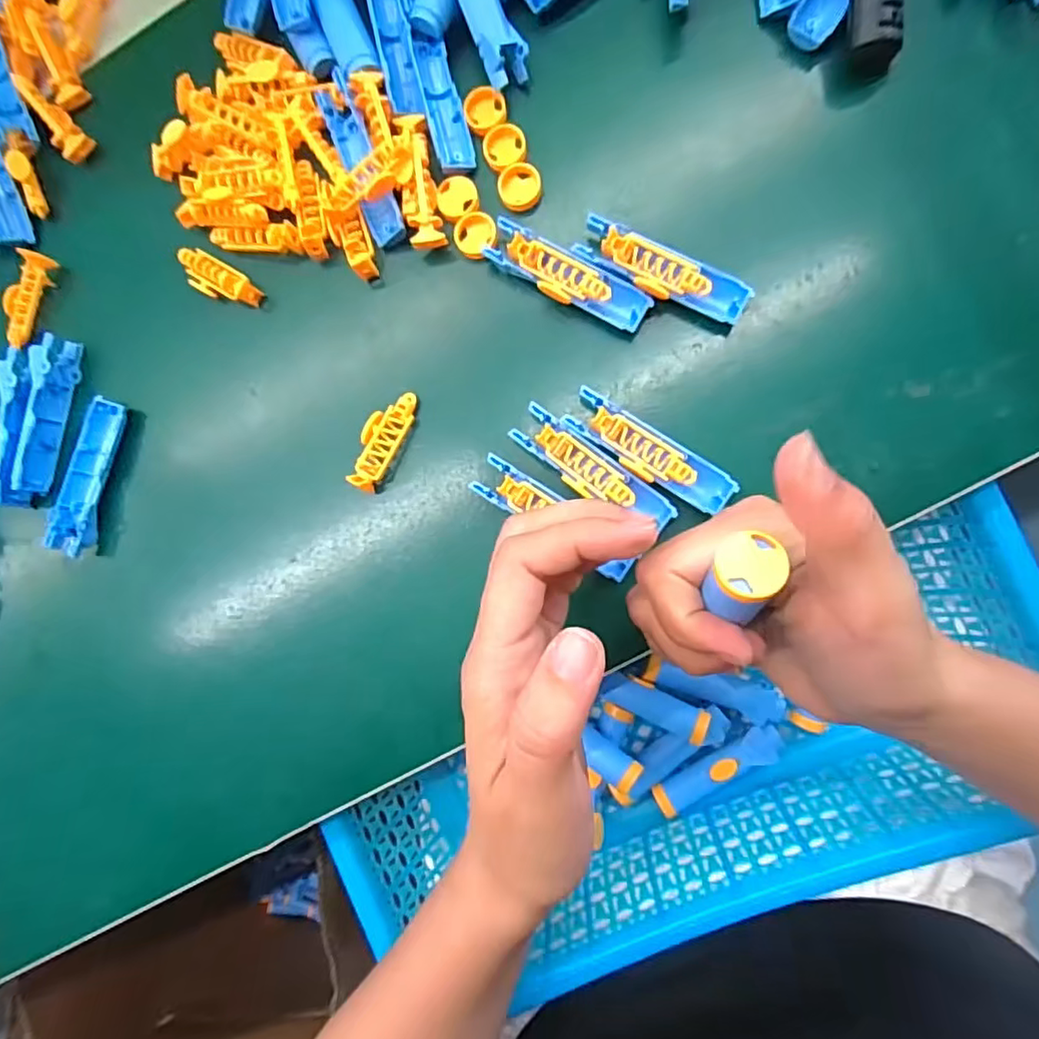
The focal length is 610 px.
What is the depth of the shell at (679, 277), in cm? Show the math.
Opposite edges: (586, 230), (748, 304)
True size ≈ 7.5 cm
Apparent size = sqrt((748 - 586)^2 + (304 - 230)^2) = 178 px
Distance from the camera = focal length * true size / apparent size = 610 * 7.5 / 178 = 25.7 cm
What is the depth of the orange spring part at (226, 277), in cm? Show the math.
Opposite edges: (176, 254), (263, 304)
True size ≈ 4.8 cm
Apparent size = sqrt((263 - 176)^2 + (304 - 254)^2) = 100 px
Distance from the camera = focal length * true size / apparent size = 610 * 4.8 / 100 = 29.3 cm
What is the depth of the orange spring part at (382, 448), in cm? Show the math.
Opposite edges: (407, 392), (358, 489)
True size ≈ 4.9 cm
Apparent size = sqrt((407 - 358)^2 + (489 - 392)^2) = 109 px
Distance from the camera = focal length * true size / apparent size = 610 * 4.9 / 109 = 27.4 cm
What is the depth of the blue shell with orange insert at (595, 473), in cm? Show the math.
Opposite edges: (528, 407), (671, 522)
True size ≈ 7.8 cm
Apparent size = sqrt((671 - 528)^2 + (522 - 407)^2) = 184 px
Distance from the camera = focal length * true size / apparent size = 610 * 7.8 / 184 = 25.9 cm
